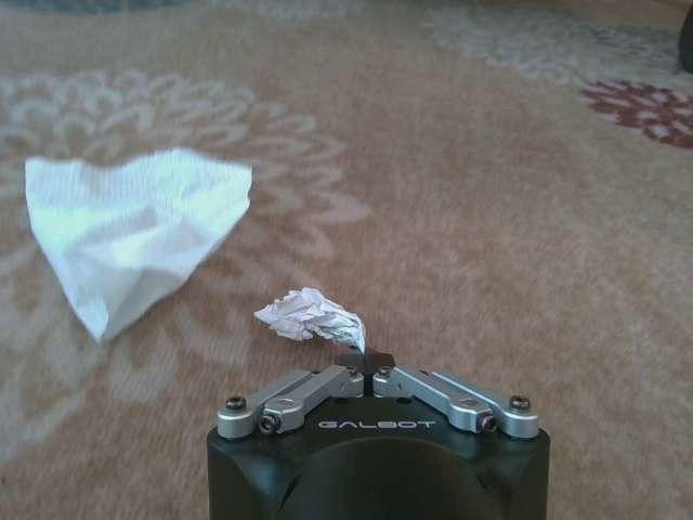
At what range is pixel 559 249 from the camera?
32.2 cm

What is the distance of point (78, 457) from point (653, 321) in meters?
0.338

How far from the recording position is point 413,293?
27.6 centimetres

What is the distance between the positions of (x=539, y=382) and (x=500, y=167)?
9.31 inches

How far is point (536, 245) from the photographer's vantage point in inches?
12.71

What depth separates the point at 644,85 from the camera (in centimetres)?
62.5

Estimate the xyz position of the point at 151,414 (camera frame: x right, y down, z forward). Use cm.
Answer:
(-9.1, 7.3, 20.2)

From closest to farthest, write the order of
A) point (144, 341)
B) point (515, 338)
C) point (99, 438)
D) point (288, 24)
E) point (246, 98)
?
point (99, 438) → point (144, 341) → point (515, 338) → point (246, 98) → point (288, 24)

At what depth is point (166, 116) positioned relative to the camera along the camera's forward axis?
0.417 m

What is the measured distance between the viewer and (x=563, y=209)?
363mm

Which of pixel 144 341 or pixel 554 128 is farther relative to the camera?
pixel 554 128

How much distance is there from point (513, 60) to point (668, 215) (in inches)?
15.45

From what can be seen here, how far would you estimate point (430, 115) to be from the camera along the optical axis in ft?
1.558

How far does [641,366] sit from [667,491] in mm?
73

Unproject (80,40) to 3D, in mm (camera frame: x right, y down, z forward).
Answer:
(-335, -286, 541)

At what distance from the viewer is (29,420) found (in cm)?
19.5

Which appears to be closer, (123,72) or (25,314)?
(25,314)

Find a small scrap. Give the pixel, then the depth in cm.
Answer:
(309,314), 22.6 cm
